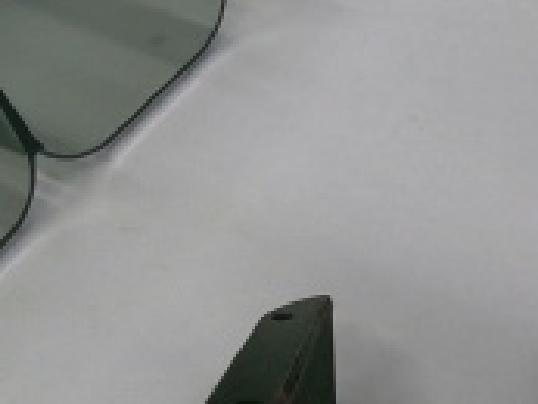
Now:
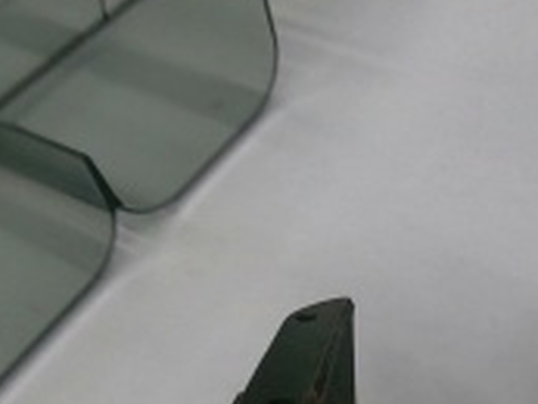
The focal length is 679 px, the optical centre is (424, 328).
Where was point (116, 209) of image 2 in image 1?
[35, 153]
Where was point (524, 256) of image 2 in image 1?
[505, 219]
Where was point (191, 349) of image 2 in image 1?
[127, 317]
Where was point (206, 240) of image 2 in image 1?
[144, 192]
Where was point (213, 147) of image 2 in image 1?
[151, 86]
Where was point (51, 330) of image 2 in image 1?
out of view
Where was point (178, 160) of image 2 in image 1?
[110, 99]
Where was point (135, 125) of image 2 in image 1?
[58, 58]
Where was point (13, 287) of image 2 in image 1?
out of view
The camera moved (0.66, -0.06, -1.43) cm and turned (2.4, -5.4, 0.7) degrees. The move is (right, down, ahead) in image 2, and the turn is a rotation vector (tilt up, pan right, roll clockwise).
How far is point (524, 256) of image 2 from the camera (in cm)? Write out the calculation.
Same point in image 1: (505, 219)
Lens distortion: small
With the camera's turn undone = (505, 219) rotated by (-2.4, 5.4, -0.7) degrees = (569, 245)
Disparity in x = 569 − 524 = 45 px
Pixels from centre = 569 − 424 = 145 px
Depth = (focal length × move right − pixels from centre × move ahead) ÷ disparity = (679 × 0.66 − 145 × (-1.43)) ÷ 45 = (448.14 − (-207.35)) ÷ 45 = 655.49 ÷ 45 = 14.6 cm
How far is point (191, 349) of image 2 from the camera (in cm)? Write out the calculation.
Same point in image 1: (127, 317)
Lens distortion: small
With the camera's turn undone = (127, 317) rotated by (-2.4, 5.4, -0.7) degrees = (200, 348)
Disparity in x = 200 − 191 = 9 px, too small to triangulate
Depth ≈ 13.8 cm
